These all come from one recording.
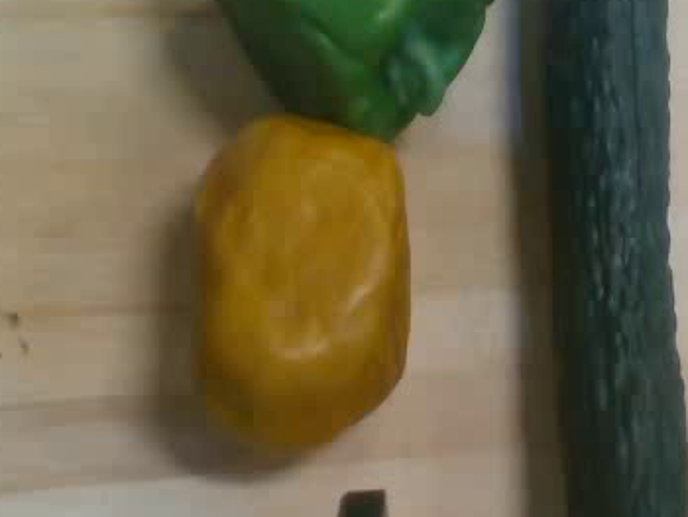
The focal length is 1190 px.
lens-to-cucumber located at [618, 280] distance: 314 millimeters
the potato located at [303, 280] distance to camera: 289 millimeters
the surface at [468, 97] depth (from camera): 368 millimeters
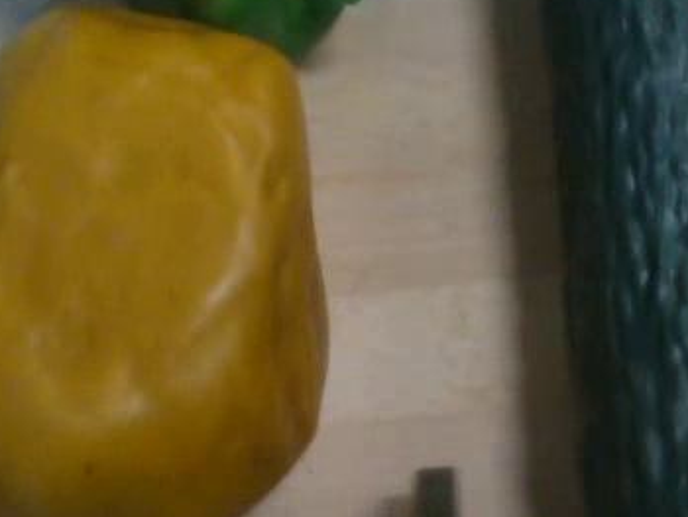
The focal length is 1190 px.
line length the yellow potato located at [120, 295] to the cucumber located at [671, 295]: 83 millimeters
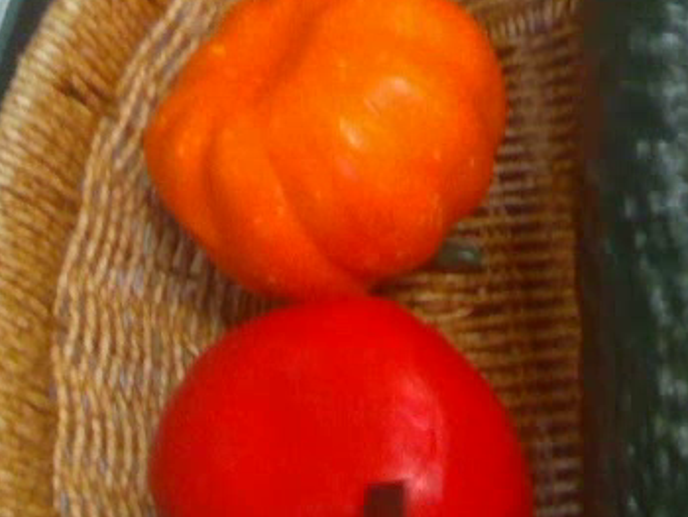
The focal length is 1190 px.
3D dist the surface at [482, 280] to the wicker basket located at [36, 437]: 109 millimeters
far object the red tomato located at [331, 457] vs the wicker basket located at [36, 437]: The wicker basket
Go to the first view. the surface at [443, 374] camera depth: 339 millimeters
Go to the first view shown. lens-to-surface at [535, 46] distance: 377 millimeters
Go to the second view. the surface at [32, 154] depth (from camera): 168 millimeters
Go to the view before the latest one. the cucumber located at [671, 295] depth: 181 millimeters
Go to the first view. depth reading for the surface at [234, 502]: 323 millimeters
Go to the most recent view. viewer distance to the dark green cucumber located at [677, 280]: 188 millimeters
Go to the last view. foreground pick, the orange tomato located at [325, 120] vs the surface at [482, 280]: The orange tomato located at [325, 120]
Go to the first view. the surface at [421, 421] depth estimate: 334 millimeters
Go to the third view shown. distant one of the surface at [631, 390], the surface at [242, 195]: The surface at [242, 195]
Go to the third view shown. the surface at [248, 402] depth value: 224 millimeters
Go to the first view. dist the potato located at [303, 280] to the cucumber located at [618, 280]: 87 millimeters
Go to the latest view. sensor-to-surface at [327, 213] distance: 244 millimeters
